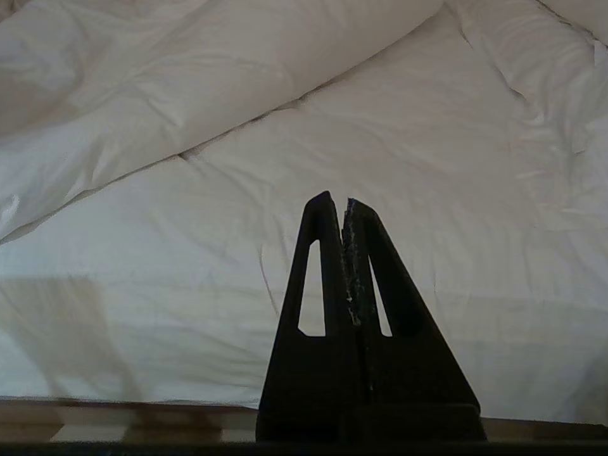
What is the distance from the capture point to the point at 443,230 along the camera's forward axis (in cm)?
42.0

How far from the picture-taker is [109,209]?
1.479 ft

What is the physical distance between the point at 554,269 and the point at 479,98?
0.32m

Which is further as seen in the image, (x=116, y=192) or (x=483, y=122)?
(x=483, y=122)

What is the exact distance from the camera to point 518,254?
0.41 m

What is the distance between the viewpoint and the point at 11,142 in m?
0.43

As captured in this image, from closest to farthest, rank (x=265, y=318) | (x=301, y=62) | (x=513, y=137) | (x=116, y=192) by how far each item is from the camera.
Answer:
(x=265, y=318) → (x=116, y=192) → (x=513, y=137) → (x=301, y=62)

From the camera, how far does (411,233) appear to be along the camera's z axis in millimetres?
417

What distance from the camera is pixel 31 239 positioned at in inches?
17.18

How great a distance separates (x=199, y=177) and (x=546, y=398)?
1.481ft

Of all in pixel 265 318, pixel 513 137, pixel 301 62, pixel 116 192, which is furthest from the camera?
pixel 301 62

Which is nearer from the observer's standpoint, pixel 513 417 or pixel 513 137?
pixel 513 417

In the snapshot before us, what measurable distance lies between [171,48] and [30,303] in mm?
356

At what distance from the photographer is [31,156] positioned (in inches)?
16.59

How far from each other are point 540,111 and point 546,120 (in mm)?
17

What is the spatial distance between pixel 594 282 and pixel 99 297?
1.661ft

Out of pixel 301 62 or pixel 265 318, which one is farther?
pixel 301 62

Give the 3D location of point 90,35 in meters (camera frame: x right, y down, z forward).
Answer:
(-0.322, -0.290, 0.621)

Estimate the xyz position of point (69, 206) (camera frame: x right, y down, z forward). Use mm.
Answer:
(-257, -23, 452)

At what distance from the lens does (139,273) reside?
421 millimetres

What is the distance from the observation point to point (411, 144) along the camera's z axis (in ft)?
1.74

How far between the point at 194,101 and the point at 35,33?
27.9cm

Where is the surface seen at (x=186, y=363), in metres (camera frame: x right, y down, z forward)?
(-0.130, 0.149, 0.451)
